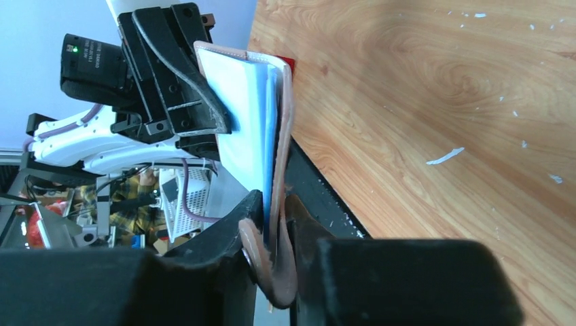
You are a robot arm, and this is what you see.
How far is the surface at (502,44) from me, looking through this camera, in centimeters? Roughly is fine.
20 centimeters
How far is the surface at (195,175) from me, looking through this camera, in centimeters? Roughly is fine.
92 centimeters
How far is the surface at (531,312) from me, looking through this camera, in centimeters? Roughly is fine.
18 centimeters
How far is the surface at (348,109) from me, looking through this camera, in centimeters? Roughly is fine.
34 centimeters
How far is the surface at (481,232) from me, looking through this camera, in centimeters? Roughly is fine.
20 centimeters
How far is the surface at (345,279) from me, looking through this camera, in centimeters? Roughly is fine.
3 centimeters
